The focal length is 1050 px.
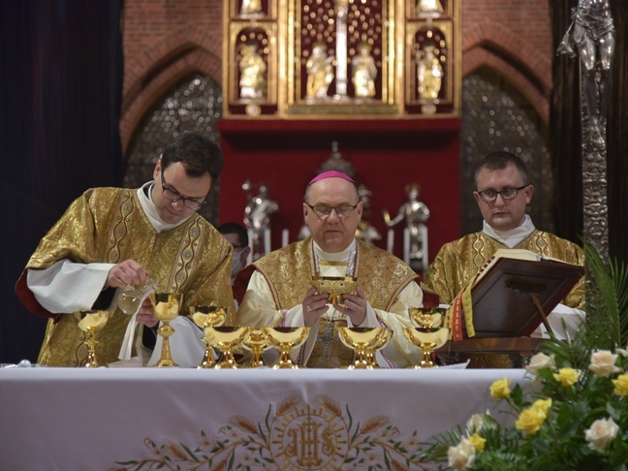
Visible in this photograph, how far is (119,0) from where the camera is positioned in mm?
8117

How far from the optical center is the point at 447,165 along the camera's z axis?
9246mm

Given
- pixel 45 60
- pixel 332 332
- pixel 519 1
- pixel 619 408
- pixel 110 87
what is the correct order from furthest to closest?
pixel 519 1
pixel 110 87
pixel 45 60
pixel 332 332
pixel 619 408

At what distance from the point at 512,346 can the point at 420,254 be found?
17.9ft

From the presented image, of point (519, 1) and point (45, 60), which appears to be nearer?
point (45, 60)

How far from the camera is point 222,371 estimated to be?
289 centimetres

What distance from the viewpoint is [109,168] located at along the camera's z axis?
24.9ft

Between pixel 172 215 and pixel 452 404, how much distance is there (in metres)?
1.62

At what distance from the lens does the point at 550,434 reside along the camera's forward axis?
2.43 m

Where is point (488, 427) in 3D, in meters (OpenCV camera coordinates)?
(0.43, 0.47, 2.57)

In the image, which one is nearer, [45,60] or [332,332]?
[332,332]

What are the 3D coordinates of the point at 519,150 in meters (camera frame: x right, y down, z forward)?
(2.08, -0.86, 10.54)

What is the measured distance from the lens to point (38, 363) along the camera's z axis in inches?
149

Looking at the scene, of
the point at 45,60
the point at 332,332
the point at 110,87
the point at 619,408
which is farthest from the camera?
the point at 110,87

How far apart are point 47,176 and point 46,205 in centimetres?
19

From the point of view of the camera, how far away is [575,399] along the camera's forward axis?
2.54 metres

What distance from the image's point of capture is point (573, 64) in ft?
29.1

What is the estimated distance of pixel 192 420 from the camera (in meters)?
2.85

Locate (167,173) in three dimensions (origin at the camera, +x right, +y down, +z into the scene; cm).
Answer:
(-55, -23, 392)

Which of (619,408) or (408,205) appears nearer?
(619,408)

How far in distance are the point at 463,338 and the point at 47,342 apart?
1.56m

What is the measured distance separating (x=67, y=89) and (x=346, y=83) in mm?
2739

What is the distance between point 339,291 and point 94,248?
42.8 inches
